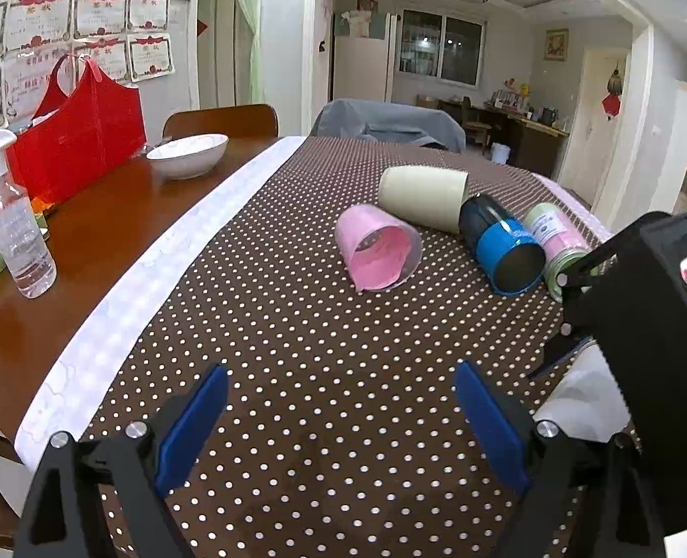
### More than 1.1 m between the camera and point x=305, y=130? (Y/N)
Y

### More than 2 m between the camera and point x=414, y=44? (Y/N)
Y

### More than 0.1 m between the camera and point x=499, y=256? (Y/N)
Y

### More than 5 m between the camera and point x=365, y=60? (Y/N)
N

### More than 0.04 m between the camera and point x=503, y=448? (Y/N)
Y

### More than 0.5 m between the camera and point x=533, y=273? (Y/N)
N

